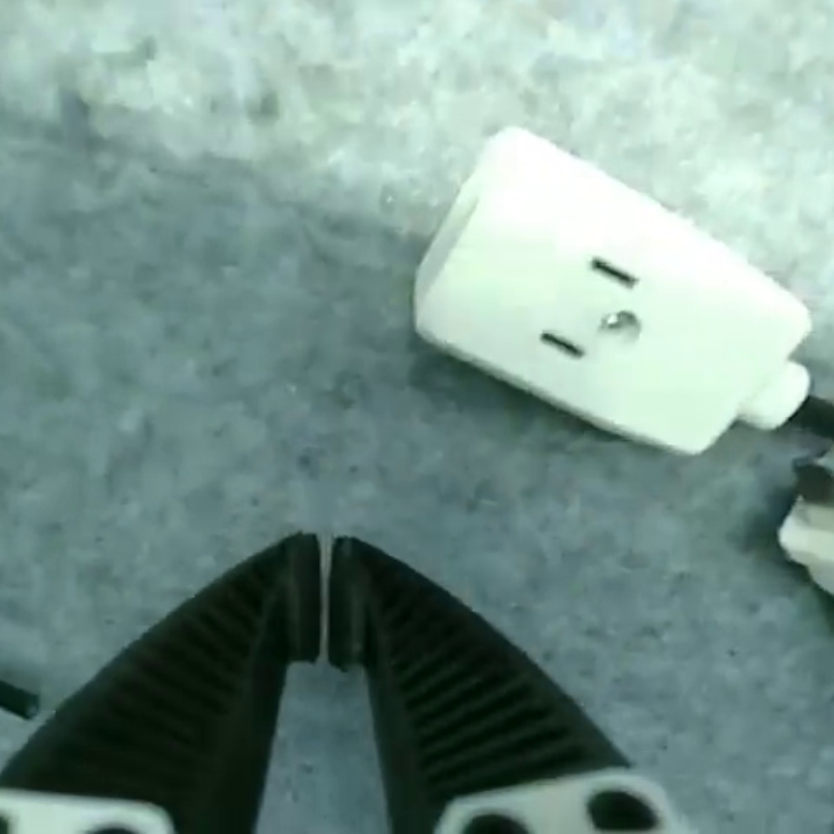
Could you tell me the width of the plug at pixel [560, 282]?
1.3 in

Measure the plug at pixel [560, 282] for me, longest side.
2.6 in

